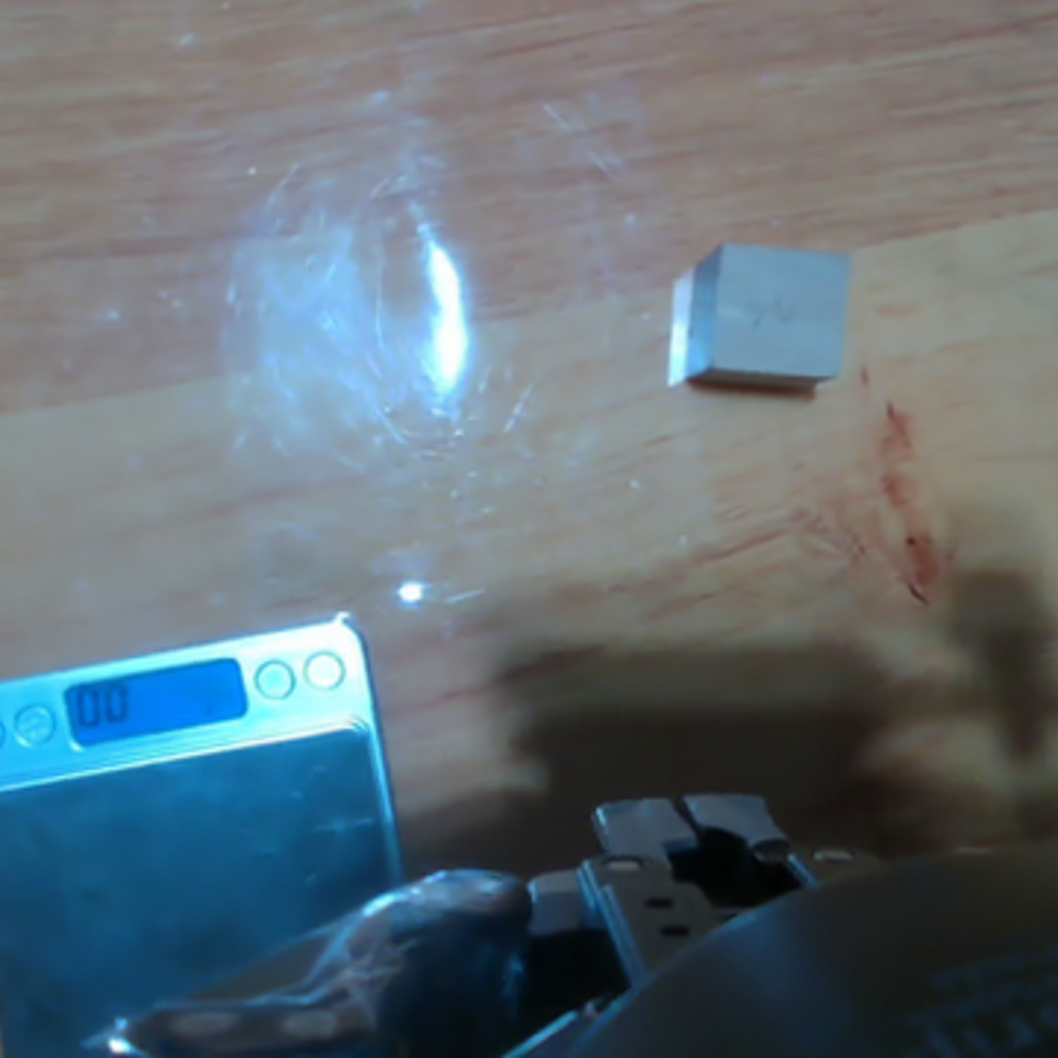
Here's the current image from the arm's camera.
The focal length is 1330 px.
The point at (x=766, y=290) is 3 cm above the table.
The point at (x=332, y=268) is 0 cm above the table.
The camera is 34 cm above the table.
